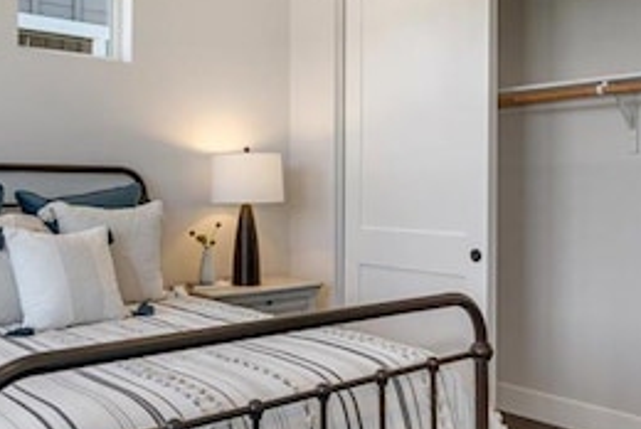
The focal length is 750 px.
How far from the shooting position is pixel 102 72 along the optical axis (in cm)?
348

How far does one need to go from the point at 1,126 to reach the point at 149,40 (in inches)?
34.7

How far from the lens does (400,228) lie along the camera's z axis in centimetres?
373

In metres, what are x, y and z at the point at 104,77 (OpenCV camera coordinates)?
(-1.04, -0.66, 3.48)

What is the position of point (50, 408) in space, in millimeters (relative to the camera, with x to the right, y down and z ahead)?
(-550, 390, 1483)

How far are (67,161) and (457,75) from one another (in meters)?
1.83

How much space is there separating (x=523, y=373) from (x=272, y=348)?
2374mm

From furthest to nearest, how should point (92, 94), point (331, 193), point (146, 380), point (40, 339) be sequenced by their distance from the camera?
point (331, 193) → point (92, 94) → point (40, 339) → point (146, 380)

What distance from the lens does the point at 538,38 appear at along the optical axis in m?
3.92

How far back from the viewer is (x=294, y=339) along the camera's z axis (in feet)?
7.18

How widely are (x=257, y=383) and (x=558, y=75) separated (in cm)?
272

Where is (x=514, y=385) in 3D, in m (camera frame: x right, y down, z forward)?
(1.01, 0.90, 4.08)

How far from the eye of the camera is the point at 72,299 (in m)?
2.44

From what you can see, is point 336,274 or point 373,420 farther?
point 336,274

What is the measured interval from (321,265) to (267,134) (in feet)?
2.60

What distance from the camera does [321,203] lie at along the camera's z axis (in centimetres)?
413

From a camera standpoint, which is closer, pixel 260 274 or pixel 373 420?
pixel 373 420

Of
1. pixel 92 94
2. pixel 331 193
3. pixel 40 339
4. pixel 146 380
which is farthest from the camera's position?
pixel 331 193

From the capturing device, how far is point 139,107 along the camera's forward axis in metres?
3.62

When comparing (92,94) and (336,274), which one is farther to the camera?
(336,274)

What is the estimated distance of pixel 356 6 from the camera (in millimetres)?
3941

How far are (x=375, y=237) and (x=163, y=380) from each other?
88.3 inches

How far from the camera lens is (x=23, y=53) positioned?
3218mm
